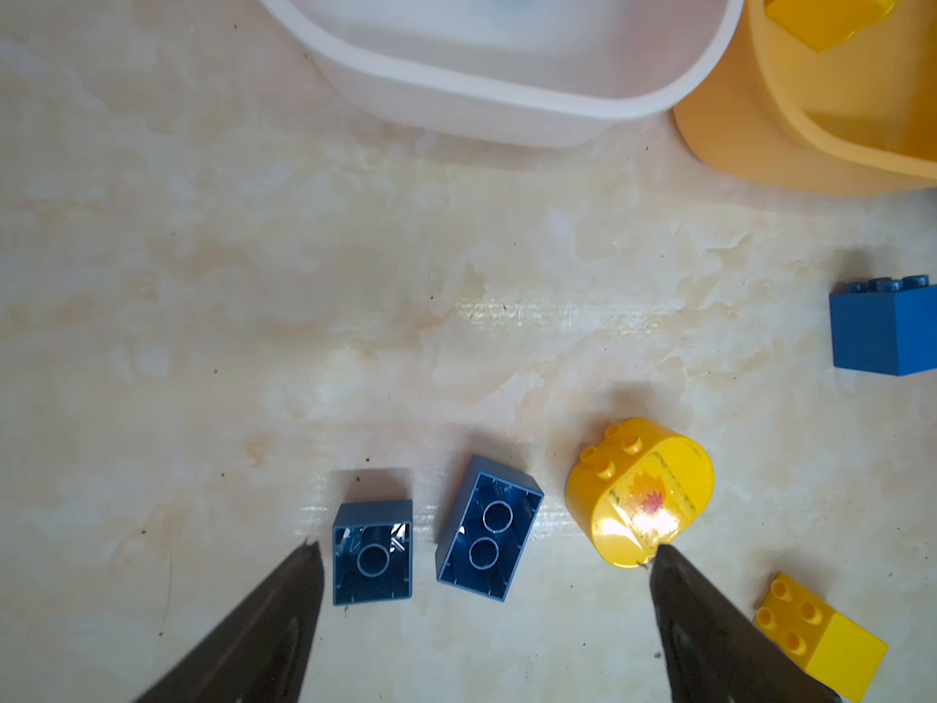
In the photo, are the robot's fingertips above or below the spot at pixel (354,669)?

above

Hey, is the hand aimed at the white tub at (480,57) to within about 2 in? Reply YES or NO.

NO

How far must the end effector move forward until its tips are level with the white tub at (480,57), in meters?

about 0.154 m

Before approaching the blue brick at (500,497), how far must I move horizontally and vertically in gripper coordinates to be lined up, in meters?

right: 0.008 m, down: 0.054 m

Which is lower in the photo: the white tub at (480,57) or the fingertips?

the fingertips

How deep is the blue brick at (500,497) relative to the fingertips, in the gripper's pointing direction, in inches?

about 2.7 in

